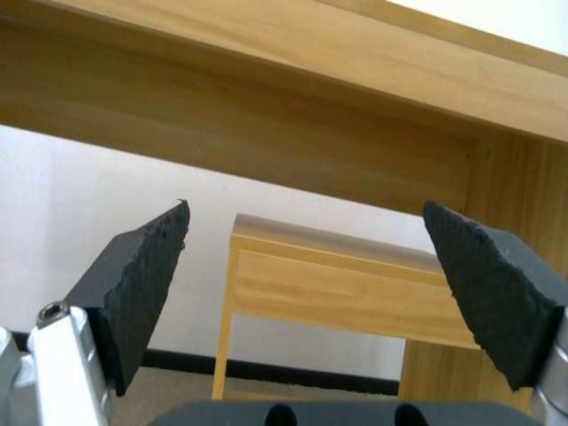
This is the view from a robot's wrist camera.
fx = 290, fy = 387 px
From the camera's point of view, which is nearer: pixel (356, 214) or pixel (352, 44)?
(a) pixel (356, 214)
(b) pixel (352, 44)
(b)
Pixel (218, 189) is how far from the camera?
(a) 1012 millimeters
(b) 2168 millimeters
(a)
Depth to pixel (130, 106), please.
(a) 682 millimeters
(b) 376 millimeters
(a)
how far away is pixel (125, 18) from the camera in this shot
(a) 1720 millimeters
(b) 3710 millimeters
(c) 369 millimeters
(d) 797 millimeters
(c)
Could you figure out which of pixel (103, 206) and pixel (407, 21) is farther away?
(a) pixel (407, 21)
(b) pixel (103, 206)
(b)
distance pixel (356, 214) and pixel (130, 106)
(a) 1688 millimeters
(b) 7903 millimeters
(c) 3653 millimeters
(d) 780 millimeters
(d)
